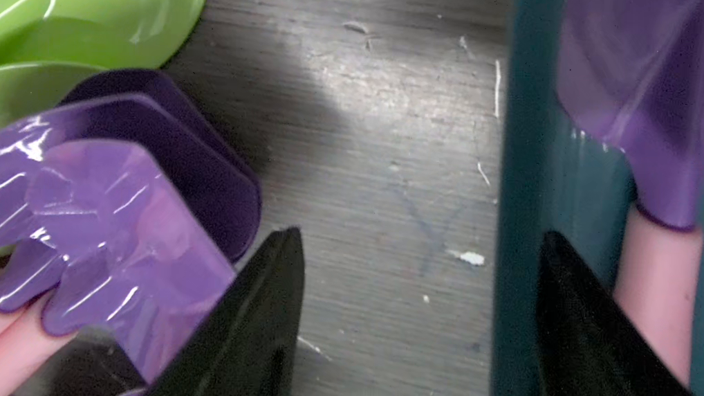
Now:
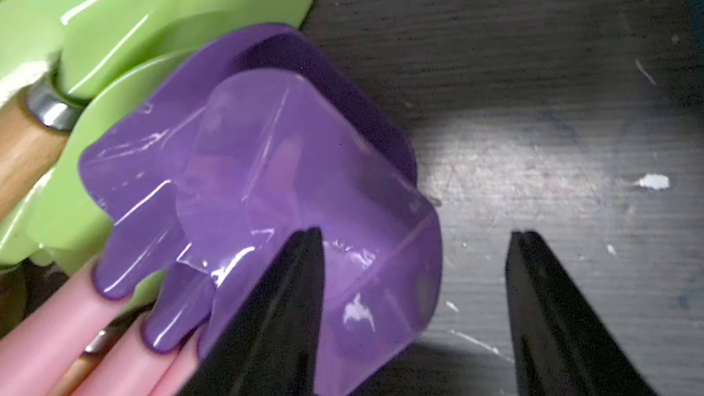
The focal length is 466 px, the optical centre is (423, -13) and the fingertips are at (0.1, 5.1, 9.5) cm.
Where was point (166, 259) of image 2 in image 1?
[16, 234]
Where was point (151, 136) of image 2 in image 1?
out of view
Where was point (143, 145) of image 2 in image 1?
out of view
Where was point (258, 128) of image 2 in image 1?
[106, 172]
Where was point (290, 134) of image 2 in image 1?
[133, 185]
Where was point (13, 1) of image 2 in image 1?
out of view
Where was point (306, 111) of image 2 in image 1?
[146, 174]
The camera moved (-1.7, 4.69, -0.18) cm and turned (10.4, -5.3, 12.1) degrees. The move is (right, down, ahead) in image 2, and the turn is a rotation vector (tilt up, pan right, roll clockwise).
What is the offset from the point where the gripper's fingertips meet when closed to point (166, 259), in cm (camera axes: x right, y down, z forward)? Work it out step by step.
Match in image 1: (16, 234)
Lens distortion: small
Corrected for the turn = (16, 234) rotated by (-10.4, 5.3, -12.1) degrees = (109, 416)
Disparity in y = 416 − 259 = 157 px
Pixels from centre = 416 − (-13) = 429 px
Depth = (focal length × move down − pixels from centre × move ahead) / disparity = (466 × 4.69 − 429 × (-0.18)) / 157 = (2185.54 − (-77.22)) / 157 = 2262.76 / 157 = 14.4 cm
Right of the camera ≈ -7.9 cm
Down from the camera ≈ 7.8 cm
Offset = (right, down, depth) − fingertips = (-7.9, 7.8, 14.4) − (0.1, 5.1, 9.5) = (-8.0, 2.7, 4.9) cm
If I closed now, would that point be between the fingertips? no
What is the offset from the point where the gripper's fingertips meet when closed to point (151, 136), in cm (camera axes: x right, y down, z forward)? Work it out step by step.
Match in image 1: out of view, so can't triangulate
Depth by eye ≈ 11.8 cm
Right of the camera ≈ -6.9 cm
Down from the camera ≈ 3.5 cm
Offset = (right, down, depth) − fingertips = (-6.9, 3.5, 11.8) − (0.1, 5.1, 9.5) = (-7.0, -1.6, 2.3) cm
If I closed now, would that point be between the fingertips? no
